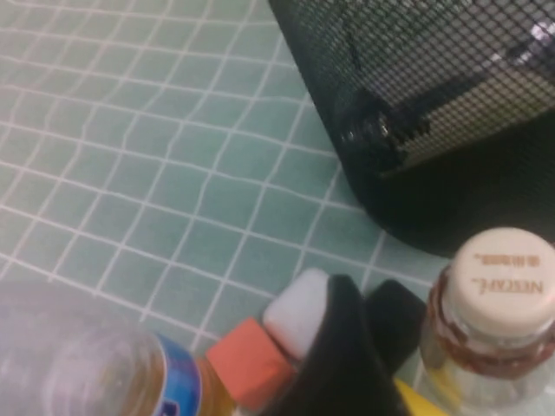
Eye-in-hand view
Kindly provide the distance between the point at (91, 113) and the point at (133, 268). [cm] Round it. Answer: ~21 cm
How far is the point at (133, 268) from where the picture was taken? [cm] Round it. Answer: ~46 cm
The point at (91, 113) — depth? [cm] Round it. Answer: ~58 cm
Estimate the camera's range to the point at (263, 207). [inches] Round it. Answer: ~18 in
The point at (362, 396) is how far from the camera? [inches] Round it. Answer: ~3 in
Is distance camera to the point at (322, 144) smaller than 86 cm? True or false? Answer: true
